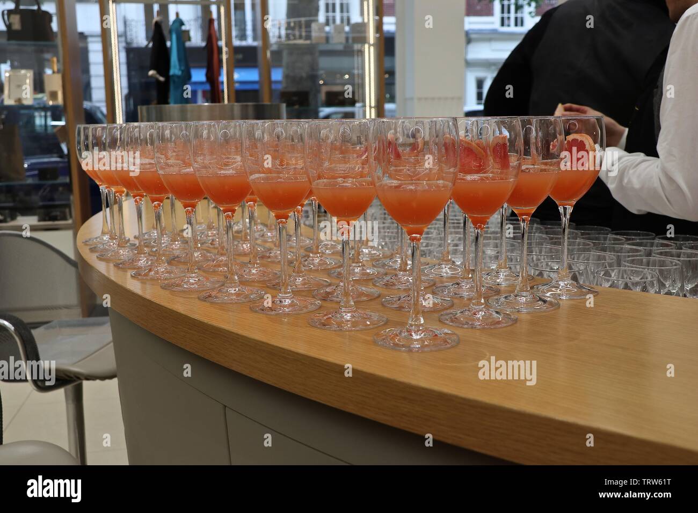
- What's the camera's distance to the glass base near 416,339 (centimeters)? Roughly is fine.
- 96 cm
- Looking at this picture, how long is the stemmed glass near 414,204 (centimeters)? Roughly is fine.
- 20 cm
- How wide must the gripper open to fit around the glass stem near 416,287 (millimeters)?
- 8 mm
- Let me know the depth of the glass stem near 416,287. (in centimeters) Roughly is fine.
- 97 cm
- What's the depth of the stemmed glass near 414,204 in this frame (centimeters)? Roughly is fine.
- 95 cm
